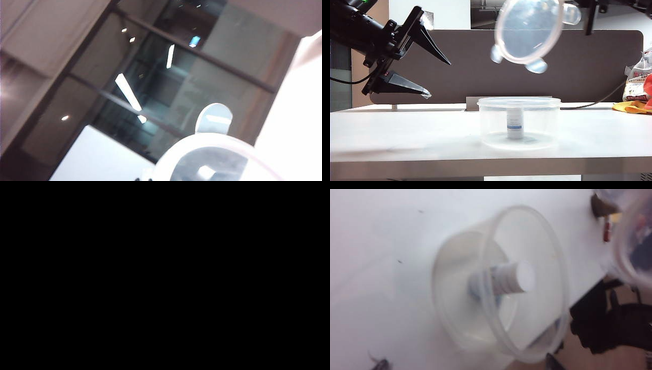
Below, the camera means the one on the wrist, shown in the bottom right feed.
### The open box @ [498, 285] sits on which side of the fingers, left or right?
right

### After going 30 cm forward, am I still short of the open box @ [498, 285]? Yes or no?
no

